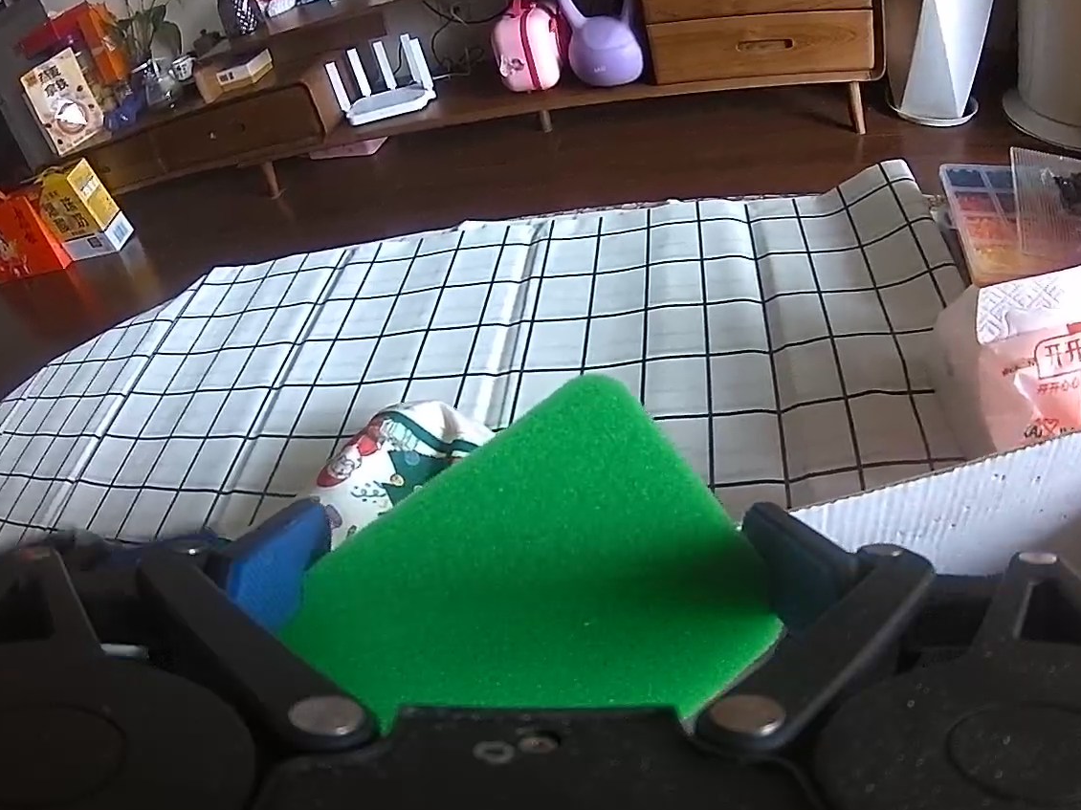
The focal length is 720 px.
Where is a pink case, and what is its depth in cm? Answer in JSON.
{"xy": [526, 40], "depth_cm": 147.0}
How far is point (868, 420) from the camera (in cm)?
33.4
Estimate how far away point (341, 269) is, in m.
0.574
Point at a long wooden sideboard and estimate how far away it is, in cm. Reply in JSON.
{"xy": [755, 9], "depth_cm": 130.5}
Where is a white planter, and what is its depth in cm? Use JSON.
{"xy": [947, 27], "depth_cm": 122.8}
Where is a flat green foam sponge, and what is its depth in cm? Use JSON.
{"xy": [546, 544], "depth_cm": 11.2}
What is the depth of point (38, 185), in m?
1.786
